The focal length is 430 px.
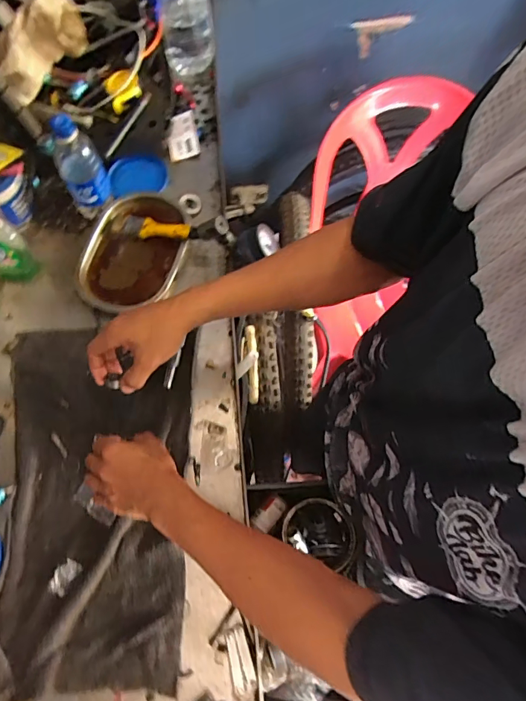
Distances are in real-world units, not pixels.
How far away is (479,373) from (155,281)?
0.519m

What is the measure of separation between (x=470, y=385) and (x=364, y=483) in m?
0.181

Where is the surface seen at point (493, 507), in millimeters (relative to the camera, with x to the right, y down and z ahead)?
(121, 85, 240)

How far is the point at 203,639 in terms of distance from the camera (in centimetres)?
49.1

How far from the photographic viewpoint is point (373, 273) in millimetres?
488

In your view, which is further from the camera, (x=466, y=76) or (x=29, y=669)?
(x=466, y=76)

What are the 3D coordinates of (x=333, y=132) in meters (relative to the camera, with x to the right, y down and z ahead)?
(0.141, -0.452, 0.960)

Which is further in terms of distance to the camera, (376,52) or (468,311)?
(376,52)

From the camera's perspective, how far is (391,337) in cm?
35.6

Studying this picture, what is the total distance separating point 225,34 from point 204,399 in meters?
0.761

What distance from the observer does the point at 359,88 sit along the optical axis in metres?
1.174

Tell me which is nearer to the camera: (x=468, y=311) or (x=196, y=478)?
(x=468, y=311)

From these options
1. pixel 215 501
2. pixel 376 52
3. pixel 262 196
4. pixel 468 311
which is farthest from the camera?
pixel 262 196

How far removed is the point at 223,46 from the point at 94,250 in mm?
549

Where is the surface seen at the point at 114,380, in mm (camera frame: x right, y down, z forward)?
(-183, 38, 510)

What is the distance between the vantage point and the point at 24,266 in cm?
64.5

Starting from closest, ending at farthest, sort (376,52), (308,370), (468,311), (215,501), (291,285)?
(468,311) < (291,285) < (215,501) < (308,370) < (376,52)

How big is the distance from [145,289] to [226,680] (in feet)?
1.747

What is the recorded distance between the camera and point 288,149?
135.1cm

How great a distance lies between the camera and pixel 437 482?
0.949 feet

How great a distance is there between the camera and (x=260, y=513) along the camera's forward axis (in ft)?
2.167

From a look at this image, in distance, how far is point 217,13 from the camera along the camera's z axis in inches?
34.95

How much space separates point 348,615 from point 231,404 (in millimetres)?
320
